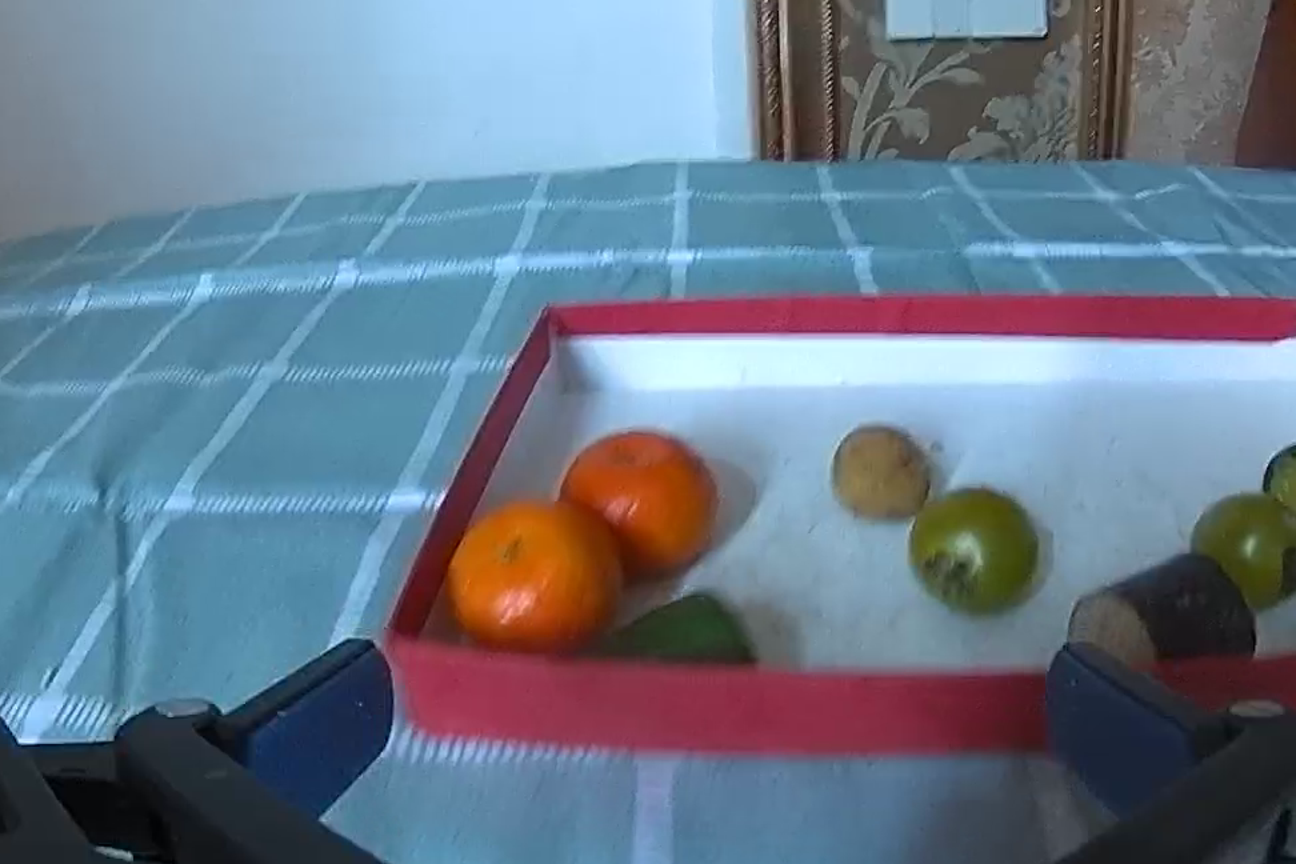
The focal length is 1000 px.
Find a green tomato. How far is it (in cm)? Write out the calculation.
Location: (971, 547)
Endpoints: (974, 488), (974, 616)
Apparent size = 616 - 488 = 128 px
Real size ≈ 3.4 cm
Depth = focal length × real size / apparent size = 1000 × 3.4 / 128 = 26.6 cm
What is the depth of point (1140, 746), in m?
0.106
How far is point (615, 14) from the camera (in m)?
0.854
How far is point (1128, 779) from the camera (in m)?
0.108
